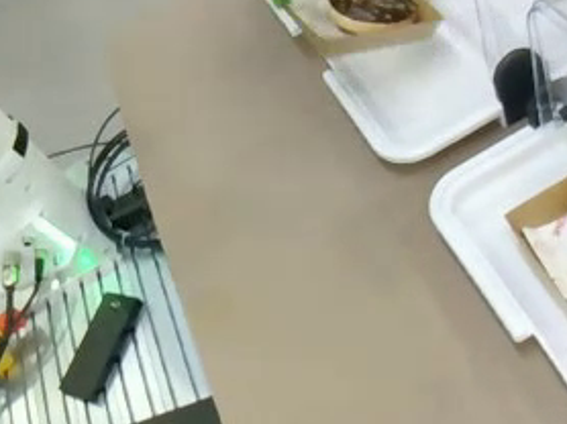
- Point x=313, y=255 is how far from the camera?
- 27.9 inches
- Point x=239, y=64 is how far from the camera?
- 36.8 inches
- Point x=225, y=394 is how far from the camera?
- 25.8 inches
